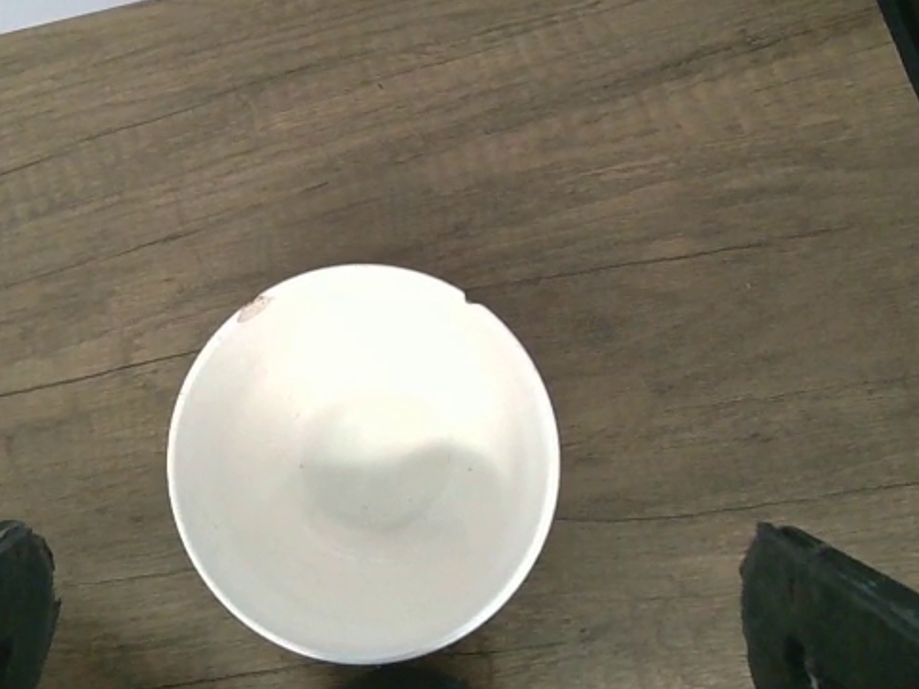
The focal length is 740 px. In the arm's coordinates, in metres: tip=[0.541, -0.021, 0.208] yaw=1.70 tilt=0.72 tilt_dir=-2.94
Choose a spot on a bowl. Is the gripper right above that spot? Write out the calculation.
Bowl: pixel (361, 464)
Spot straight below the gripper: (429, 537)
Offset right in the image ≈ -0.025 m
Offset up in the image ≈ 0.025 m
Image right, in the arm's axes = (cos(yaw), sin(yaw)) = (cos(1.70), sin(1.70)) = (-0.129, 0.992)
Image up, in the arm's axes = (-sin(yaw), cos(yaw)) = (-0.992, -0.129)
Move = offset right * image right + offset up * image up = -0.025 * (-0.129, 0.992) + 0.025 * (-0.992, -0.129) = (-0.022, -0.028) m
New position = tip + move = (0.541, -0.021) + (-0.022, -0.028) = (0.519, -0.049) m
Length of the move = sqrt((-0.022)^2 + (-0.028)^2) = 0.036 m
Lined up (within 0.02 m)? 0.036 >= 0.02, so no
